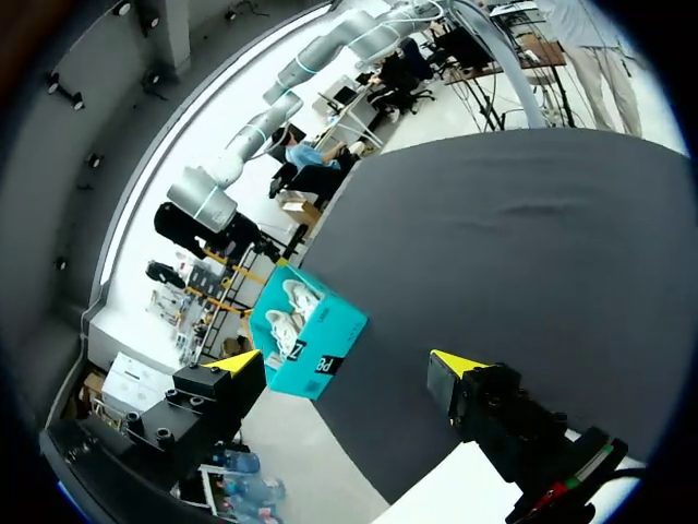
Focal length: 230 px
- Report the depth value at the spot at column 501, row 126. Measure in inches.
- 35 in
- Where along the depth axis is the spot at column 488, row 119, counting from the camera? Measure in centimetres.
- 105 cm
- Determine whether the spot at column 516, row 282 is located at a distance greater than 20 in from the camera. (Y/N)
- N
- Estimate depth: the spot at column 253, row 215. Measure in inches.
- 121 in
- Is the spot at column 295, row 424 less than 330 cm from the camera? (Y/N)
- Y
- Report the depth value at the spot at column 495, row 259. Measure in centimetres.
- 40 cm
